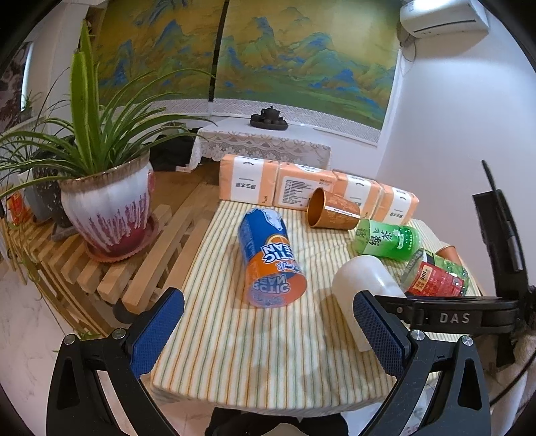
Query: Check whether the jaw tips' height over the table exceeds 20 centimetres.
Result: No
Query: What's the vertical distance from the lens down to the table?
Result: Around 21.2 centimetres
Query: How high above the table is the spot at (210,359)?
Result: Around 0.0 centimetres
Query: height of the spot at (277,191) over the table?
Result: Around 3.3 centimetres
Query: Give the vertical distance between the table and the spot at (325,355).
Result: Around 0.0 centimetres
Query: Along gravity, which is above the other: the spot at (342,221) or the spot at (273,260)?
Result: The spot at (273,260)
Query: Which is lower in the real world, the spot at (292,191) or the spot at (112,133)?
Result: The spot at (292,191)
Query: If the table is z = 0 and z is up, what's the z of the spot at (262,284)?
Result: Around 4.7 centimetres
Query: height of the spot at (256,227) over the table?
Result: Around 6.0 centimetres
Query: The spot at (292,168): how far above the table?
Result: Around 8.2 centimetres
